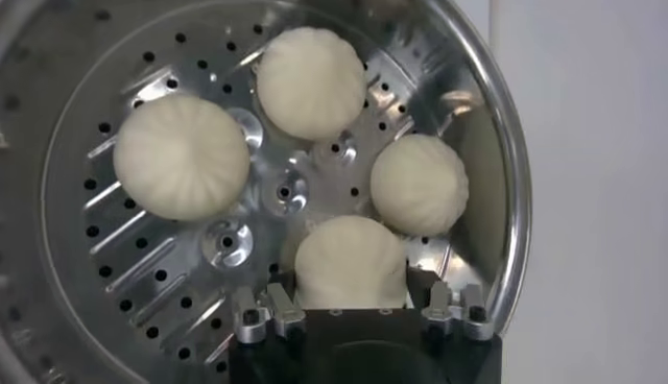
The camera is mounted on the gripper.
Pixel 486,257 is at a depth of 23.6 cm.
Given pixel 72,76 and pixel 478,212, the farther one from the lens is pixel 478,212.
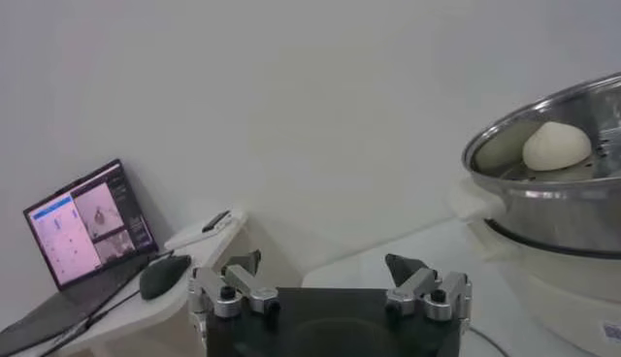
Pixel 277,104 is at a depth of 69.0 cm.
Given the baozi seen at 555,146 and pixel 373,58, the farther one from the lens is pixel 373,58.
